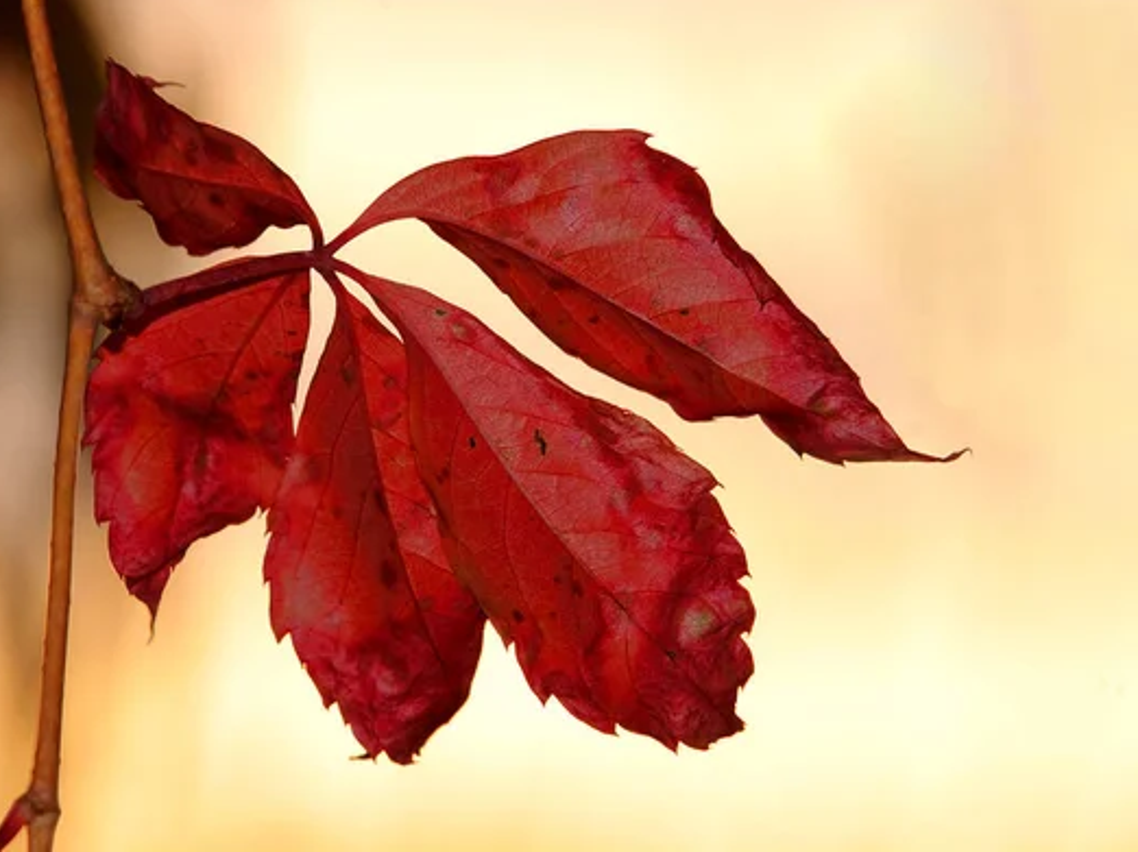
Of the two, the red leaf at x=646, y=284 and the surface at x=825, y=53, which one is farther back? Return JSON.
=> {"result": "surface at x=825, y=53"}
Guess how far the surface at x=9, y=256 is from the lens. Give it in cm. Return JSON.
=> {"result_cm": 38.7}
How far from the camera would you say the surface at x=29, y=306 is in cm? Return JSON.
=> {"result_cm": 38.8}
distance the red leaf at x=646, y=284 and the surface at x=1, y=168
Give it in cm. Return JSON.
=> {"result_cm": 14.6}
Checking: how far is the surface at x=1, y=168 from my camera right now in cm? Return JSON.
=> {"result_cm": 38.5}
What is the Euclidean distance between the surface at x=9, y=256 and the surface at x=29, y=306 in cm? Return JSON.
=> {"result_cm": 1.0}
